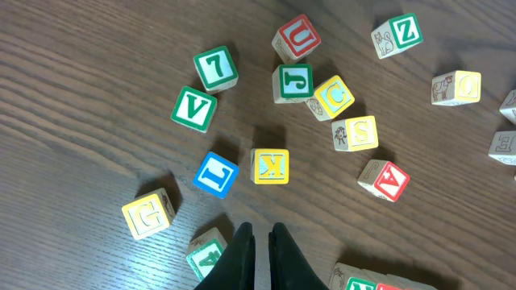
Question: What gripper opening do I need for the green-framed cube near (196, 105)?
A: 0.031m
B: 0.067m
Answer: A: 0.031m

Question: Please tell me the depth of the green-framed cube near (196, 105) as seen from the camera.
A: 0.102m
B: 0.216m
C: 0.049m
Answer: B: 0.216m

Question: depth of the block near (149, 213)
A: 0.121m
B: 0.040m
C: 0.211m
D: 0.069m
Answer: C: 0.211m

